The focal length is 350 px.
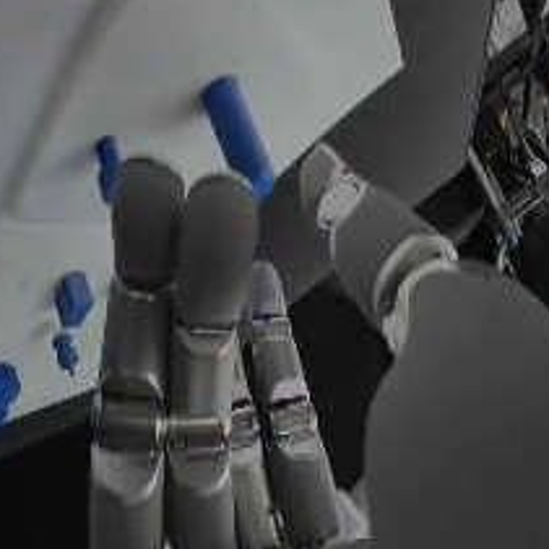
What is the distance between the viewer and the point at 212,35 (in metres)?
0.125

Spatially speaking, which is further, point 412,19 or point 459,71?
point 459,71

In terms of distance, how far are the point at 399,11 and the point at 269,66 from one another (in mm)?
80

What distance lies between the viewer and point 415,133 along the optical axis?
1.062 ft

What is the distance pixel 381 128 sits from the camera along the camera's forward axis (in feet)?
0.913

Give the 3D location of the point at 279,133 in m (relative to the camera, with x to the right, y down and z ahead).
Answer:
(0.002, -0.068, 0.208)

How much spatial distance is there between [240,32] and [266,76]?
3.1cm

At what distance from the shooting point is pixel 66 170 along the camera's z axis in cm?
13.2

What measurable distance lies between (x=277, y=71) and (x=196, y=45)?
4.9cm

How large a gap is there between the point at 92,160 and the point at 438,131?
341mm

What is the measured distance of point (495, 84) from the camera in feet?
2.939

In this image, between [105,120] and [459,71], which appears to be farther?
[459,71]

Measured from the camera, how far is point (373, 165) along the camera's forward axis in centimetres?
33.7

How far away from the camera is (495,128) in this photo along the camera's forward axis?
1026mm

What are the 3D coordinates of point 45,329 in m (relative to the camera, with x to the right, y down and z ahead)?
(-0.156, 0.024, 0.212)

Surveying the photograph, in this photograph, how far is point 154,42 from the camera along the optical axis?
0.114m

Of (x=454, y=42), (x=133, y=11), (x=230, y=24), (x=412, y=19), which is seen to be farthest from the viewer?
(x=454, y=42)

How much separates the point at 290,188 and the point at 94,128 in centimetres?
18.1

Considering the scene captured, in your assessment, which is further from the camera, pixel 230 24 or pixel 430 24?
pixel 430 24

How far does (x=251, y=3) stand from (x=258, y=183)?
0.056 meters

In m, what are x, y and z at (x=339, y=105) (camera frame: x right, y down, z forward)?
(0.039, -0.089, 0.218)

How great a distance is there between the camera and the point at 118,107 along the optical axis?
12.6 cm

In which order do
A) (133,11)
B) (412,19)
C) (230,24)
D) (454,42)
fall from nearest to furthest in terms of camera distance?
(133,11) < (230,24) < (412,19) < (454,42)
